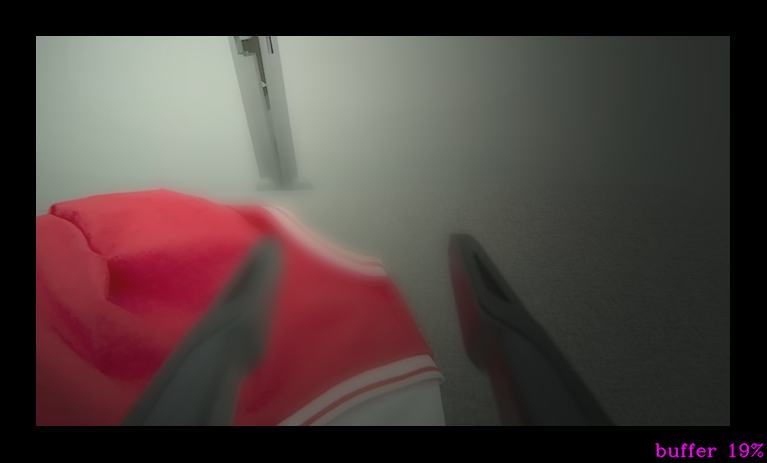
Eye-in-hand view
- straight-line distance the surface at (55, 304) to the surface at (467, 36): 0.63 meters
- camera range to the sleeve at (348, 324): 0.27 meters
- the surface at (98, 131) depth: 0.73 meters
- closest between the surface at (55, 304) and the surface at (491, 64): The surface at (55, 304)
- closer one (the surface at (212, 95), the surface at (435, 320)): The surface at (435, 320)
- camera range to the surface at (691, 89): 0.70 meters
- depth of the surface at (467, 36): 0.65 meters
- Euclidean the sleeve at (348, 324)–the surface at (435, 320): 0.06 meters
